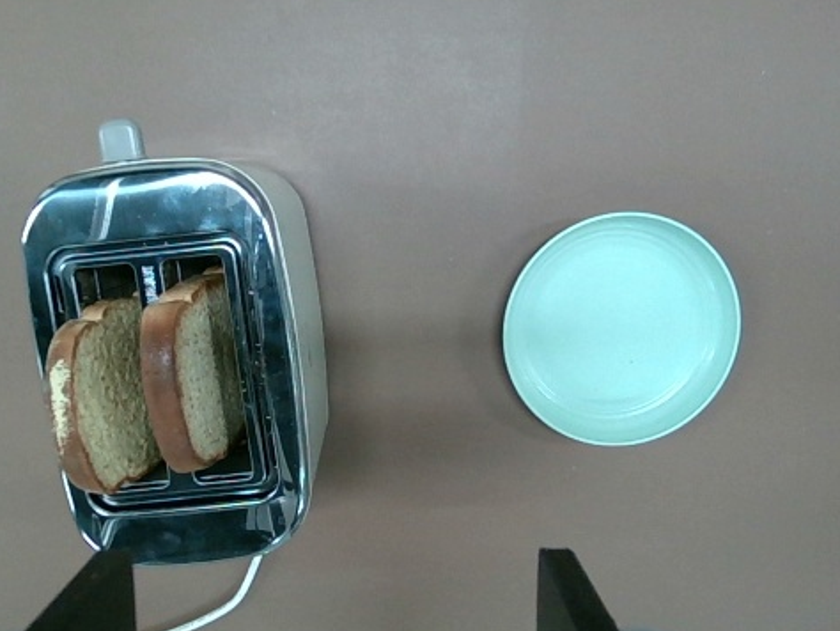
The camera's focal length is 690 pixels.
Q1. Please tell me if, in the camera image, the end effector must shift up or down to be aimed at the toaster located at (x=130, y=225). Reply in plain English.
A1. Aiming the end effector at the toaster located at (x=130, y=225) requires, in the camera image, a move up.

Q2. By how much should the gripper move forward to bring its tips level with the toaster located at (x=130, y=225)? A rough figure will do. Reply in plain English.
A2. Only counting the approach direction, the toaster located at (x=130, y=225) is forward of the fingertip plane by 23 cm.

Q3. How far the fingers are from the slice located at (x=101, y=429)? A rough figure will do. Reply in plain English.
A3. The Euclidean distance from the gripper fingertips to the slice located at (x=101, y=429) is 26 cm.

Q4. How far do I shift left or right to line up with the toaster located at (x=130, y=225)? A rough figure will do. Reply in plain English.
A4. The off-center distance of the toaster located at (x=130, y=225) from the gripper centerline is 13 cm left.

